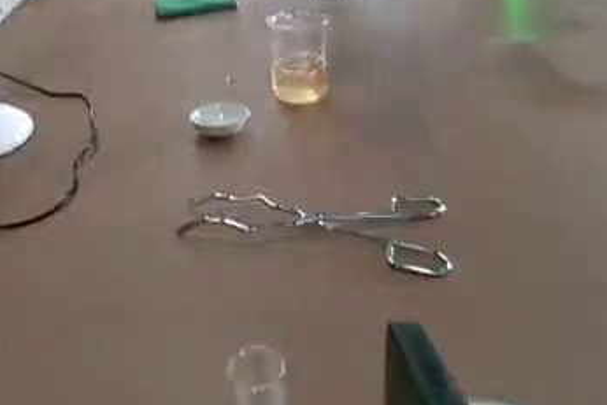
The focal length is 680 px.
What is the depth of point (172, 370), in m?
0.456
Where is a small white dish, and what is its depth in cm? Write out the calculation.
Location: (216, 118)
Opposite edges: (192, 120), (246, 120)
Size in pixels = 246 - 192 = 54 px
Real size ≈ 6.1 cm
Depth = focal length × real size / size in pixels = 680 × 6.1 / 54 = 76.8 cm
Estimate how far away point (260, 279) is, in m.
0.537
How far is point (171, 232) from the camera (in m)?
0.606
